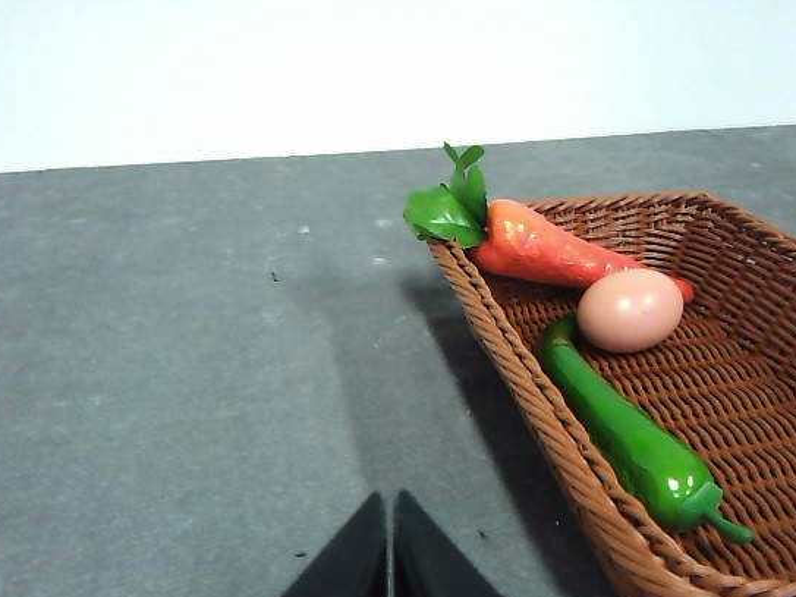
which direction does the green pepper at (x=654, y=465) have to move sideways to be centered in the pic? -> left
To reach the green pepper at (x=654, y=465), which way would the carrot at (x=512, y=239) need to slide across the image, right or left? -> right
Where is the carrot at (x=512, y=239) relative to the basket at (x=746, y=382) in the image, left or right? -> left
